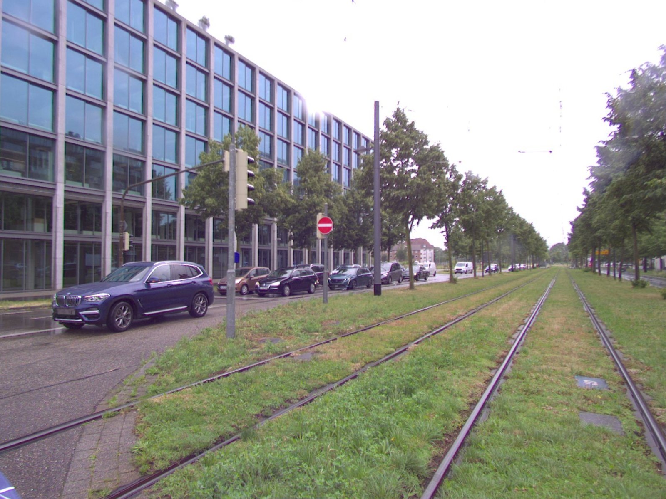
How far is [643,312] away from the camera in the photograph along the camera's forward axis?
561 inches

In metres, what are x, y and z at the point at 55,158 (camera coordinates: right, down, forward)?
(-19.84, -6.31, 28.19)

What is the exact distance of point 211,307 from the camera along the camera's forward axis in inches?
499

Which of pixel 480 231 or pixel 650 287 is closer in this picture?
pixel 650 287

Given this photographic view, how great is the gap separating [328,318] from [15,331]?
833cm

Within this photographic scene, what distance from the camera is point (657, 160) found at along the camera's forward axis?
18.2 meters

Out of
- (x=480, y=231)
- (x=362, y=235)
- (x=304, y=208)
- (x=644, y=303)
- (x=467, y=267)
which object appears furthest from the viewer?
(x=467, y=267)

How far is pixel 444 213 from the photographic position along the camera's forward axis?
3332 cm

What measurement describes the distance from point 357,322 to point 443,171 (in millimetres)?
14420

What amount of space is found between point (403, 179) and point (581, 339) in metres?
14.0

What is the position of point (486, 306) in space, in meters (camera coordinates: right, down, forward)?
(5.79, 2.11, 16.27)

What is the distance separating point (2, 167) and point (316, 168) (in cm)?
2329

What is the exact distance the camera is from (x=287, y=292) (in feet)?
68.5

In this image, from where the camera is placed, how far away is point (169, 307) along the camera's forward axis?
10962 millimetres

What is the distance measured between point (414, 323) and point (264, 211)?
20.5 meters

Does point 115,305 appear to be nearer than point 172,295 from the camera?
Yes

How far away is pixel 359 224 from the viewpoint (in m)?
47.1

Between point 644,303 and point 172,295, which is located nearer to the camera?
point 172,295

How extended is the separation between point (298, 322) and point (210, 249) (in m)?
32.6

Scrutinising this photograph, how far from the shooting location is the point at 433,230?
32159mm

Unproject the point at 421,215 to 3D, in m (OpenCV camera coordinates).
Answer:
(4.95, -1.85, 23.80)

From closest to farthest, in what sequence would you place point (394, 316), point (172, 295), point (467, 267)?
point (172, 295)
point (394, 316)
point (467, 267)

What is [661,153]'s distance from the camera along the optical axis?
713 inches
